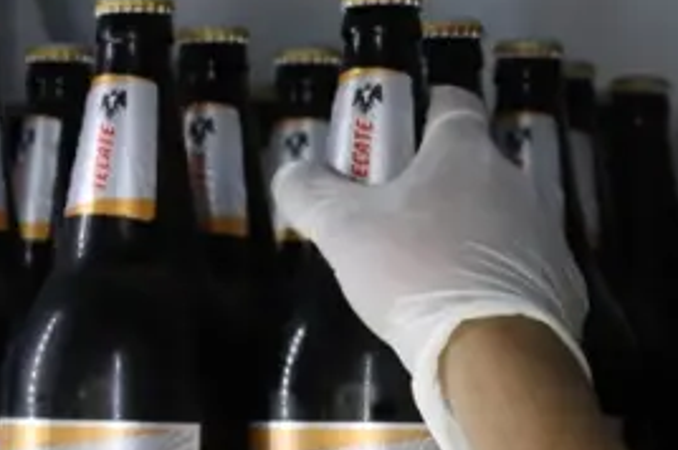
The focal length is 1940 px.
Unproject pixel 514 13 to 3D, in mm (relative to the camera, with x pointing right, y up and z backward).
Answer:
(126, 152, -1421)

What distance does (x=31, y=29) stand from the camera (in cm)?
150

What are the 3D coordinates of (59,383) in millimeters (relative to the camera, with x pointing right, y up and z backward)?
(-142, -80, -979)

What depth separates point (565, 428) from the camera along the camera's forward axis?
0.87m

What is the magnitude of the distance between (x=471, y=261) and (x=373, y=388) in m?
0.08

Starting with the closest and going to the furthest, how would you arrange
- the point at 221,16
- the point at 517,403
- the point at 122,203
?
the point at 517,403, the point at 122,203, the point at 221,16

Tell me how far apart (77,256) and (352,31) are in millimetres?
190

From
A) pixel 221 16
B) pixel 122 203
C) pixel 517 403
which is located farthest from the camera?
pixel 221 16

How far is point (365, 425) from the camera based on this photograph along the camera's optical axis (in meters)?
0.94

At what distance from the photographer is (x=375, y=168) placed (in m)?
1.04

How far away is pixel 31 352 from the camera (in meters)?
1.00

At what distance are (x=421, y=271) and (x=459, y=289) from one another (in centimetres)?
2

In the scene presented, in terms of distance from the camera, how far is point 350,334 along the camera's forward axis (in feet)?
3.26

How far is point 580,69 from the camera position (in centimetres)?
129

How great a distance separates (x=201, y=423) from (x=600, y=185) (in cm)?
41

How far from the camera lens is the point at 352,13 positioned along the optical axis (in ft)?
3.41

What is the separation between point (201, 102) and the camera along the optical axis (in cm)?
115

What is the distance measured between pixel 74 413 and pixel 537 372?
24cm

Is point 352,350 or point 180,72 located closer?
point 352,350

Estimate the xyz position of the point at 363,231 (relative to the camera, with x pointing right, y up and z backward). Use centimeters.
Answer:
(1, 0, -99)

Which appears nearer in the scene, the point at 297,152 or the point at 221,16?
the point at 297,152

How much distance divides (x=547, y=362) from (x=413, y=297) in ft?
0.29

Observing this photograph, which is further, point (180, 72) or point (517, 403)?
point (180, 72)
